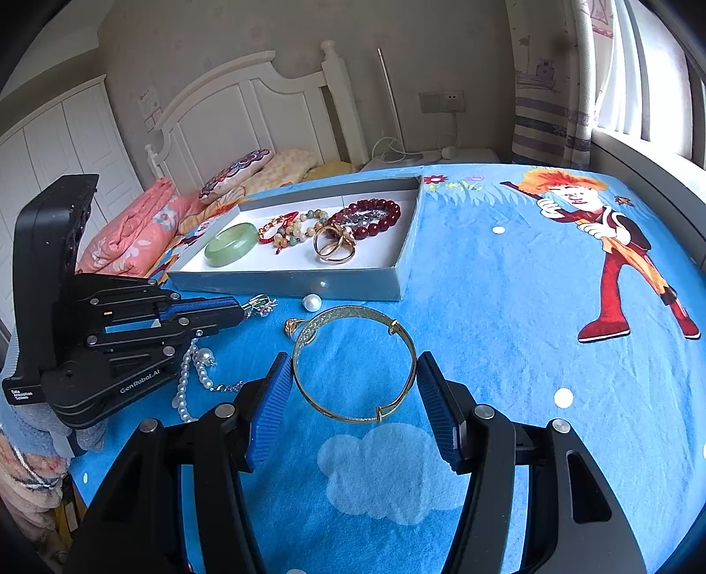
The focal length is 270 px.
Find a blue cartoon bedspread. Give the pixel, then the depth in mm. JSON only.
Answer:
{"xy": [507, 309], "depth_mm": 166}

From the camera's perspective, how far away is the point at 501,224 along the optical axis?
237 millimetres

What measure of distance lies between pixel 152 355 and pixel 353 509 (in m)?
0.13

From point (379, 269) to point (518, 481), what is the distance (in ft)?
0.50

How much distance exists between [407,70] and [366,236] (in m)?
0.96

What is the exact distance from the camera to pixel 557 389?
0.12m

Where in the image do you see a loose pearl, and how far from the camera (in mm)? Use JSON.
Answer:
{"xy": [311, 303], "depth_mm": 207}

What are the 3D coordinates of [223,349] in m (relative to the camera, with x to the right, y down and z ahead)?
(-0.111, 0.048, 0.207)

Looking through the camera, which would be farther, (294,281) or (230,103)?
(230,103)

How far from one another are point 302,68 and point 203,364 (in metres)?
1.22

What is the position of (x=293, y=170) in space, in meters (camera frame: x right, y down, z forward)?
(-0.250, -0.491, 1.000)

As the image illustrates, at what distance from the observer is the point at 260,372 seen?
18.0cm

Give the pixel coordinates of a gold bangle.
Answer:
[353, 364]

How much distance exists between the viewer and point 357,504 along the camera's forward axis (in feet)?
0.34

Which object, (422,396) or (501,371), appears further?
(501,371)

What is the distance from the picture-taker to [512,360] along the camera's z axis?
5.44 inches

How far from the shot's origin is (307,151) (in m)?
1.11

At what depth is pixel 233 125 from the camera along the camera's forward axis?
3.599 feet

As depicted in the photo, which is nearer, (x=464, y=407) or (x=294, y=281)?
(x=464, y=407)

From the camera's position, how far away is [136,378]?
0.10m
